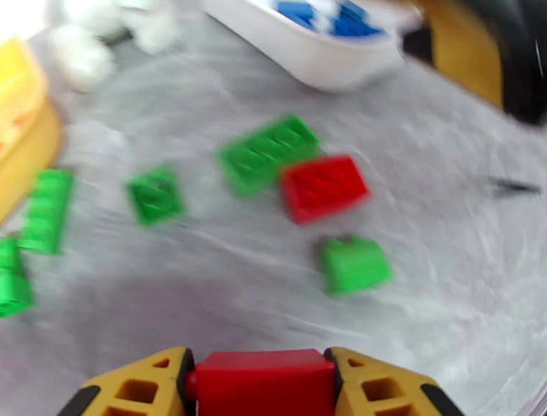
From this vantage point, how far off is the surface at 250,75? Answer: It's 25.2 cm away.
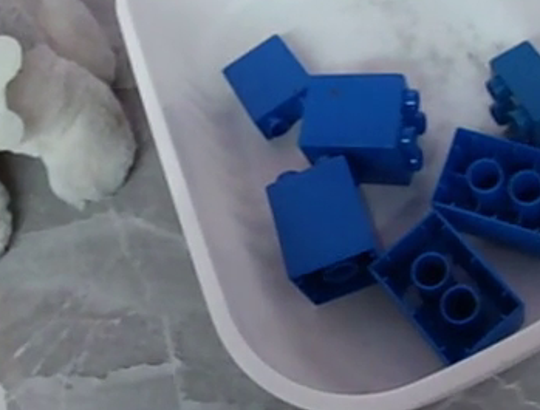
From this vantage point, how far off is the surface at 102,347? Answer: It's 27.7 cm away.
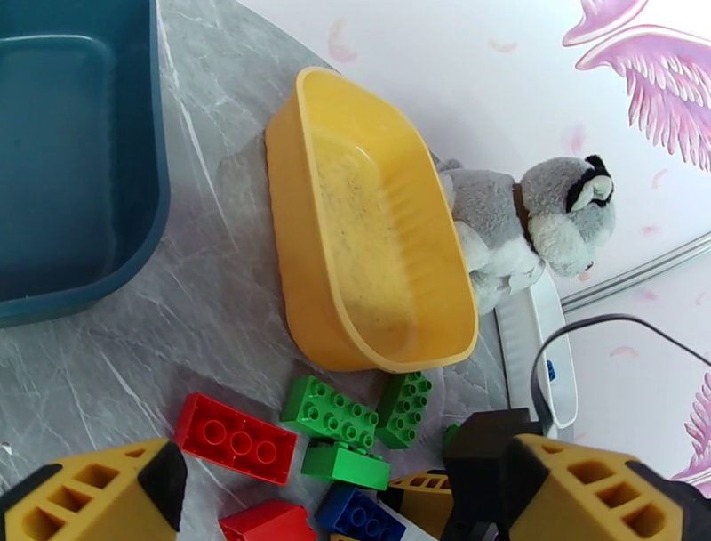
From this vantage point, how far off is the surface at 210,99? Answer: It's 26.4 cm away.
